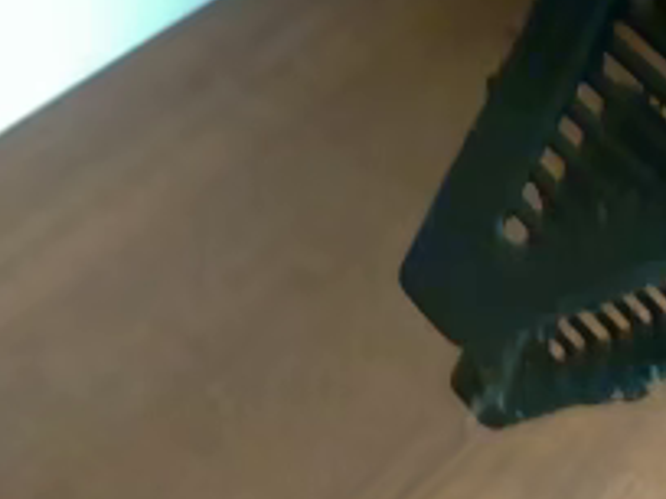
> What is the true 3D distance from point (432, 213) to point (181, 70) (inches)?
Around 27.2 inches
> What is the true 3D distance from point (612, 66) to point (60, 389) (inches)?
Around 19.8 inches
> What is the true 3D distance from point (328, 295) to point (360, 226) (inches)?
Around 2.5 inches
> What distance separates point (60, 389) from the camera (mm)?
Around 599 millimeters
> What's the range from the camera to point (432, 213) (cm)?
Around 14.8 centimeters
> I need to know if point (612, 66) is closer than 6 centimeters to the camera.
No
